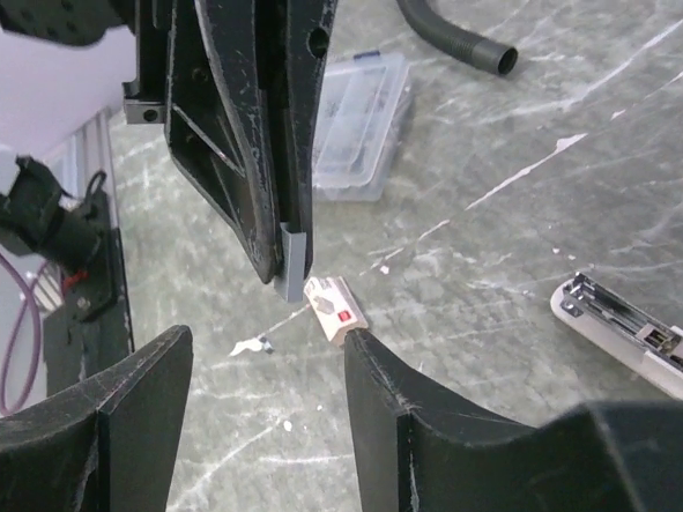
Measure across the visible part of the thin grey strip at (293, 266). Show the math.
Real size ≈ 2.5 cm
Edges: (292, 302), (294, 232)
Size in pixels = sqrt((294 - 292)^2 + (302 - 232)^2) = 70 px
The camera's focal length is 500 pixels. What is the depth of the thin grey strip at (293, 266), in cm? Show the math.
Depth = focal length * real size / size in pixels = 500 * 2.5 / 70 = 17.9 cm
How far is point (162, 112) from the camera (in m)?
0.207
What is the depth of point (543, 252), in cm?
34.1
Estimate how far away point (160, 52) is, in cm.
19.7
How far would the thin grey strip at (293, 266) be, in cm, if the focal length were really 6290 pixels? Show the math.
Depth = focal length * real size / size in pixels = 6290 * 2.5 / 70 = 224.6 cm
